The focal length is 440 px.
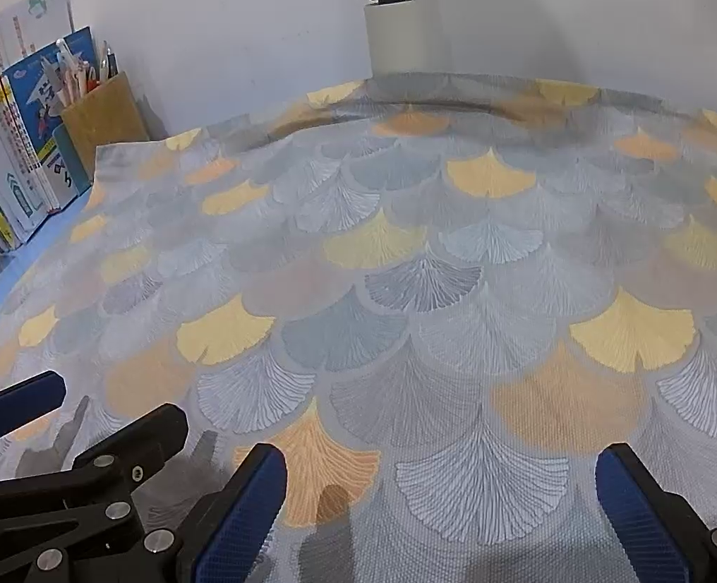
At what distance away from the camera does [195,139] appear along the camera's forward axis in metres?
0.416

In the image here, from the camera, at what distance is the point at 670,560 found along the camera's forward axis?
0.051 m

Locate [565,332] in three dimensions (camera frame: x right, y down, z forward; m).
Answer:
(0.084, 0.016, 0.163)

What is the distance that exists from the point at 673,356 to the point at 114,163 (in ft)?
1.774

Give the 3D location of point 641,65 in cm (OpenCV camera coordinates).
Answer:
(24.8, -22.1, 30.1)

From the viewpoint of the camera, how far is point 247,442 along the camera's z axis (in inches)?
6.28

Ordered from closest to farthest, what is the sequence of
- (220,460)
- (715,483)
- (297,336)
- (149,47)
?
(715,483), (220,460), (297,336), (149,47)

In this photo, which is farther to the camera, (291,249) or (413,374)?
(291,249)

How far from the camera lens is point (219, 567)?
0.224 ft

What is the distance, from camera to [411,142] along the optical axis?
0.957 feet

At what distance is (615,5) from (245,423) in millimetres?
422

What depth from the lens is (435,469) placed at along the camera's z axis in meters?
0.134

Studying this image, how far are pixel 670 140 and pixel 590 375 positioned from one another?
0.853ft

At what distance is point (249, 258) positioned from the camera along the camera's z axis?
0.253 metres

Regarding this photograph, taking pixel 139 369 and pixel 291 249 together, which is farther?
pixel 291 249

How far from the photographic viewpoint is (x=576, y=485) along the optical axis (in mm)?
116

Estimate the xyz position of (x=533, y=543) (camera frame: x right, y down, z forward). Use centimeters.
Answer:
(5.0, 7.5, 10.6)

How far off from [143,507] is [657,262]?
26.0cm

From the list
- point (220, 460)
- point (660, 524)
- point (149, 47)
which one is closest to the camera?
point (660, 524)

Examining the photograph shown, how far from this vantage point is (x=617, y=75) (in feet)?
1.045

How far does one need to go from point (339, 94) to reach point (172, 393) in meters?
0.258

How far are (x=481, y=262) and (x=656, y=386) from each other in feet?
0.334

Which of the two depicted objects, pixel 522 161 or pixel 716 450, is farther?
pixel 522 161
